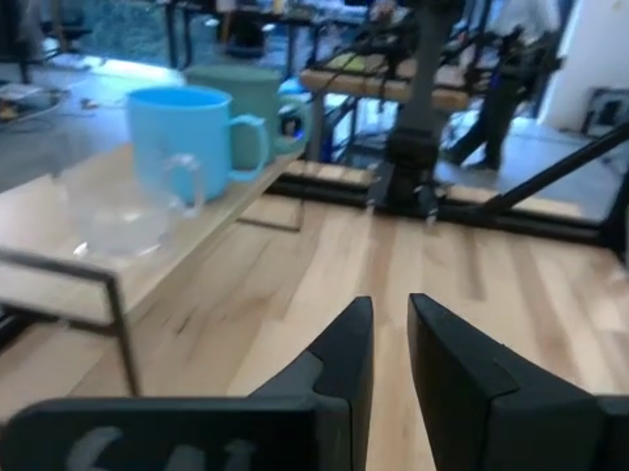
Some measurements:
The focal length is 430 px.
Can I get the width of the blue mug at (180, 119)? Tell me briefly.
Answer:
To fit around the blue mug at (180, 119), the fingers should spread 10.7 cm.
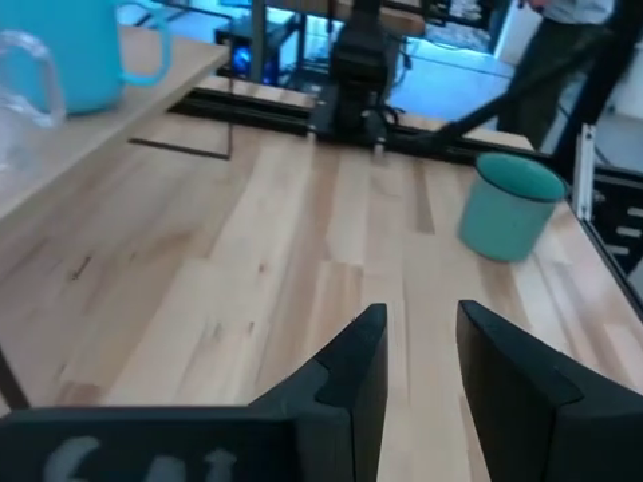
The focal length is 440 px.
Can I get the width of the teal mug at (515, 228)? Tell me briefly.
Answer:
To fit around the teal mug at (515, 228), the fingers should spread 9.1 cm.
